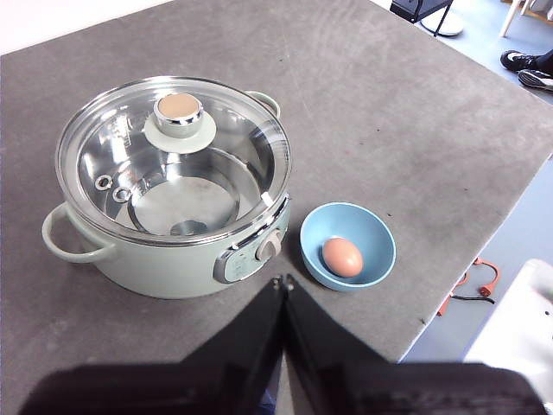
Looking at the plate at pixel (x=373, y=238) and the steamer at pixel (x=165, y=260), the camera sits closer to the steamer.
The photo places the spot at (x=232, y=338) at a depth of 88 millimetres.
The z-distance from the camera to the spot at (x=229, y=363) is 60 millimetres.
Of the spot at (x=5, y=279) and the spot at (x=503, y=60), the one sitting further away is the spot at (x=503, y=60).
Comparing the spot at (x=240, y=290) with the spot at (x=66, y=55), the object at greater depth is the spot at (x=66, y=55).
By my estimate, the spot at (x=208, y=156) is 508 millimetres from the camera.
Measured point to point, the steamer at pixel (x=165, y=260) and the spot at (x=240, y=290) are 136 millimetres apart.
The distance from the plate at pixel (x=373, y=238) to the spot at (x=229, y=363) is 470 millimetres.
